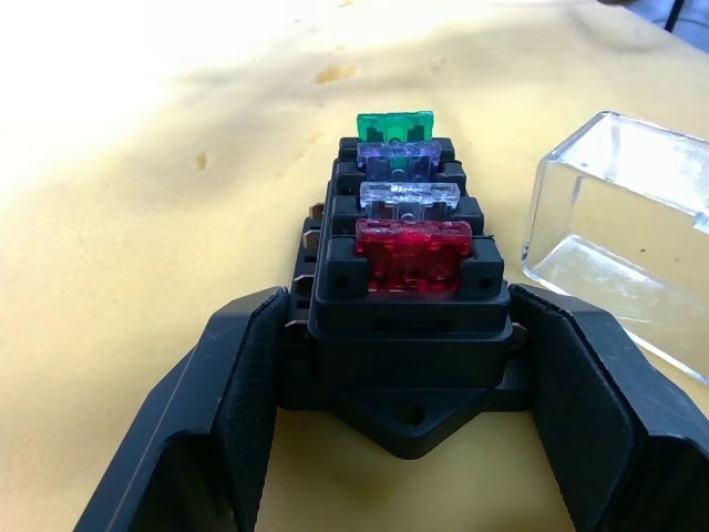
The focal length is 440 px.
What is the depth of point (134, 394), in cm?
9.5
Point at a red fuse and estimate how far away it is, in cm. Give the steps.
Pixel: (412, 255)
Opposite edges: (360, 254), (468, 254)
Apparent size = 468 − 360 = 108 px
Physical size ≈ 1.8 cm
Distance = focal length × physical size ÷ apparent size = 440 × 1.8 ÷ 108 = 7.3 cm
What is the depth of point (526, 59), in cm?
21.0
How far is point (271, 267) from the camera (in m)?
0.120
